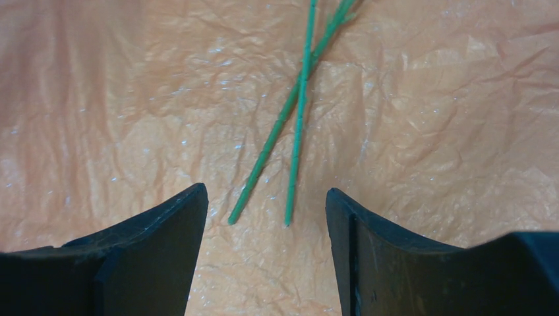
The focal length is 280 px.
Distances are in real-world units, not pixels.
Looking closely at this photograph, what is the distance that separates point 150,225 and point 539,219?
0.662 feet

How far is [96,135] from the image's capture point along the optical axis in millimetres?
243

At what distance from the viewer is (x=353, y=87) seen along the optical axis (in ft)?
0.659

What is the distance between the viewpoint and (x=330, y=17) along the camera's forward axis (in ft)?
0.664

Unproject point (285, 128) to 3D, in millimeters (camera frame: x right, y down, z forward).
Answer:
(6, -21, 212)

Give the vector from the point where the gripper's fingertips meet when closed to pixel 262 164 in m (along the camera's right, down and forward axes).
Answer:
(-0.005, -0.012, 0.067)

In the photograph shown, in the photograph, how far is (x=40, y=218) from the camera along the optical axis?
26.5 cm

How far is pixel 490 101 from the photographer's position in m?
0.179

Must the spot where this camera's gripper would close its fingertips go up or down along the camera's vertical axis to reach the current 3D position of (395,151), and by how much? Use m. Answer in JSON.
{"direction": "up", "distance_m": 0.021}

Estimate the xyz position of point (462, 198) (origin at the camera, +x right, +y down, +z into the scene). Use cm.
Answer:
(11.7, 2.6, 17.7)

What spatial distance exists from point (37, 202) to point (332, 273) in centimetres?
27.7

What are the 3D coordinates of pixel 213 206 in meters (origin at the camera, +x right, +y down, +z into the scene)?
(-0.051, 0.040, 0.228)

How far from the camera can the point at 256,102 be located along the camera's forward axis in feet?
0.711

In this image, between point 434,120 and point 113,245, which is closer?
point 113,245

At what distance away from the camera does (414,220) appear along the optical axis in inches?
7.40

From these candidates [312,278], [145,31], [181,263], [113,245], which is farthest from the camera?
[145,31]

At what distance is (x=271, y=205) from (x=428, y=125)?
0.125 metres

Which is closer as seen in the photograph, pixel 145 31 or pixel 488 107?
pixel 488 107

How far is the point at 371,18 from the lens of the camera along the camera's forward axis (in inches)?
7.76

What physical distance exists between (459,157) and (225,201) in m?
0.168

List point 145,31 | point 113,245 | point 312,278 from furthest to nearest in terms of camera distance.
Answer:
point 145,31
point 312,278
point 113,245

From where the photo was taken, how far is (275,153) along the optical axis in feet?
0.704

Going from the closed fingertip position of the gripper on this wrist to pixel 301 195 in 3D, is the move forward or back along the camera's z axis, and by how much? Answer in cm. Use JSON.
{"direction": "forward", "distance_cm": 6.2}

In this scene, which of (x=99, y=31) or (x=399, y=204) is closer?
(x=399, y=204)

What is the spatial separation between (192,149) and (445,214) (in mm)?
189

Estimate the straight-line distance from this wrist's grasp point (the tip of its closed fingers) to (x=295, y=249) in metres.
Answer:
0.087

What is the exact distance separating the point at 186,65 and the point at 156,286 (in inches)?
7.22
